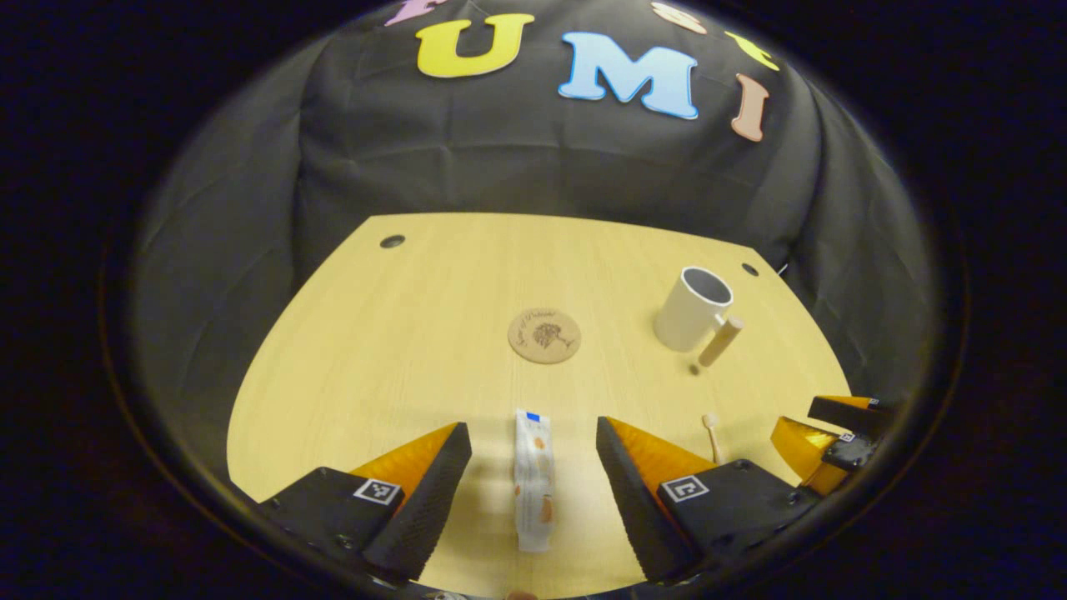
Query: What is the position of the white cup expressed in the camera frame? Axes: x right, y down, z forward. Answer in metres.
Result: (0.200, -0.004, 0.279)
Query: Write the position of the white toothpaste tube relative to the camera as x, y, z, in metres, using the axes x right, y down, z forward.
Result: (0.002, 0.176, 0.189)
